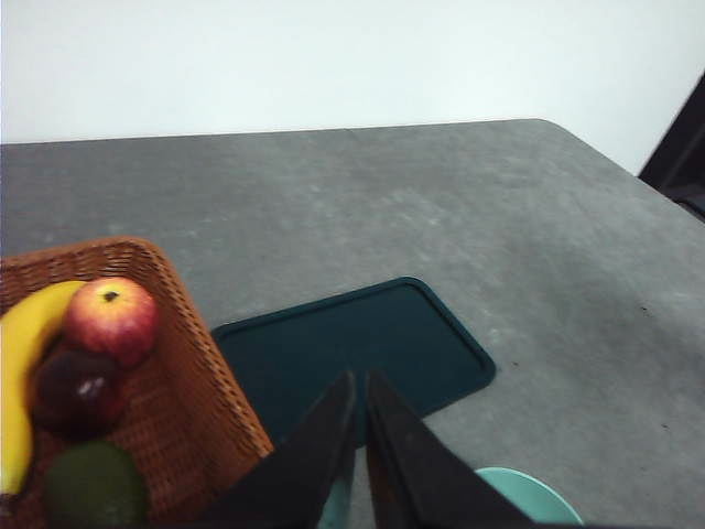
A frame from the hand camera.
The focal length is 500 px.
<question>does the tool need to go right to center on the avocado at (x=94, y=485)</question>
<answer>no</answer>
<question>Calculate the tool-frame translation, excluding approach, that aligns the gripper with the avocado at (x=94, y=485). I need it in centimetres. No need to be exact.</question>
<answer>16 cm to the left, 16 cm down</answer>
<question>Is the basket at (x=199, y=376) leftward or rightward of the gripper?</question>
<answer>left</answer>
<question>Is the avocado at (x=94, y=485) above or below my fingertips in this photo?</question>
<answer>below</answer>
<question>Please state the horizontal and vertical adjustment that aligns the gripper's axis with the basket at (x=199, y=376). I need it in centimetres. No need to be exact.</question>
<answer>13 cm to the left, 15 cm down</answer>
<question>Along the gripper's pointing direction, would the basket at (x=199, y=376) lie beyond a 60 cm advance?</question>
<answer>no</answer>
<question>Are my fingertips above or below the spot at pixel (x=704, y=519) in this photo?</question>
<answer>above</answer>
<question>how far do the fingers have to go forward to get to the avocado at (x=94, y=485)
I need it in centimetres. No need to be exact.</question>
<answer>13 cm</answer>
